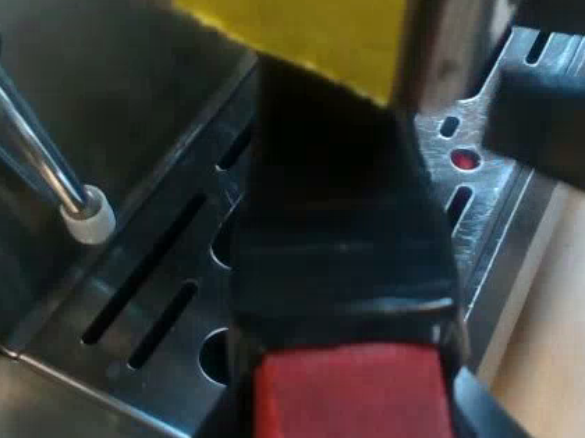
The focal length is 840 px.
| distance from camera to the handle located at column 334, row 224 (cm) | 9.9 |
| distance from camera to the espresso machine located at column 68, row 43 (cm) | 22.1 |
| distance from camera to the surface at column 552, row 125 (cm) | 17.1 |
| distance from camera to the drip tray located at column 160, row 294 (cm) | 26.7 |
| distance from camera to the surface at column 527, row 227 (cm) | 29.7 |
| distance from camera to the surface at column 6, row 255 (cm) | 23.8 |
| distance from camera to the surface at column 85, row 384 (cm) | 24.8 |
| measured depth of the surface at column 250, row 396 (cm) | 10.0 |
